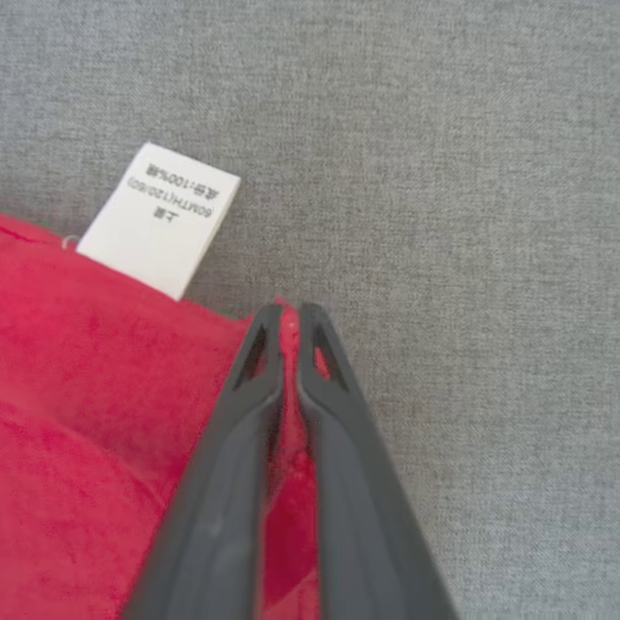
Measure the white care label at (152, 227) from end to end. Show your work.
Actual size ≈ 3.1 cm
Edges: (128, 276), (187, 157)
Size in pixels = √((187 - 128)² + (276 - 157)²) = 133 px
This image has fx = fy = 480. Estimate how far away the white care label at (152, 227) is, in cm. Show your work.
Depth = focal length · actual size / size in pixels = 480 · 3.1 / 133 = 11.2 cm
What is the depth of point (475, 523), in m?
0.131
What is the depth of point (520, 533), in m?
0.131
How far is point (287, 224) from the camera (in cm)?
13.2
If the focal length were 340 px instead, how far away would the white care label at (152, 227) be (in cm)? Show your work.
Depth = focal length · actual size / size in pixels = 340 · 3.1 / 133 = 7.9 cm
